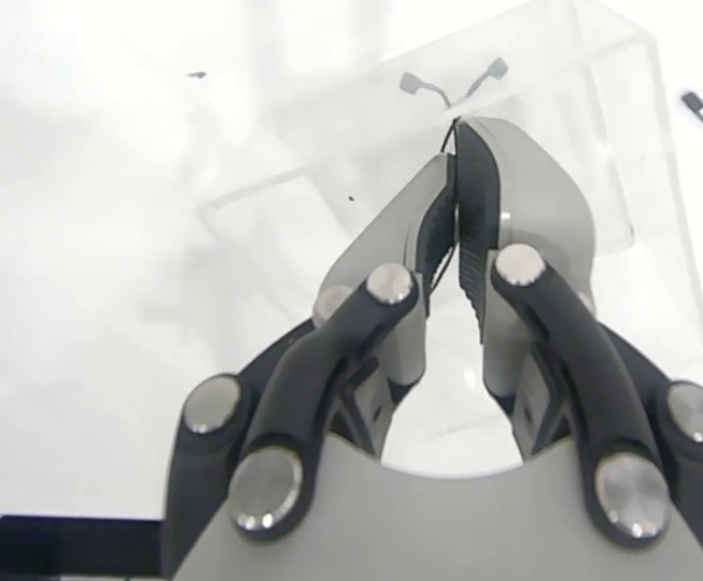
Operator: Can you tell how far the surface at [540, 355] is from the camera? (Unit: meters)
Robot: 0.075
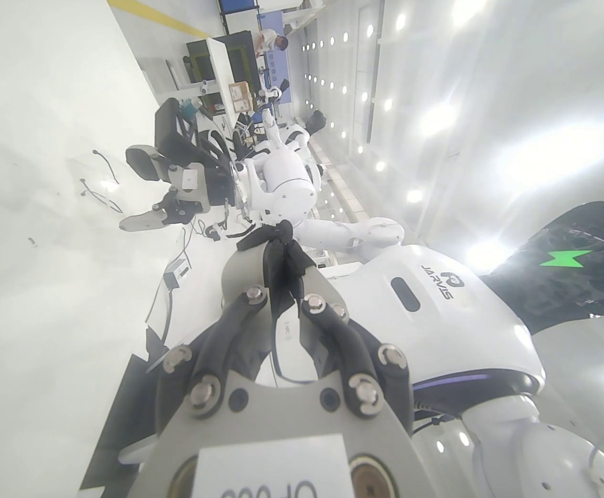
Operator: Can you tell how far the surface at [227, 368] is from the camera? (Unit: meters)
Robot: 0.067
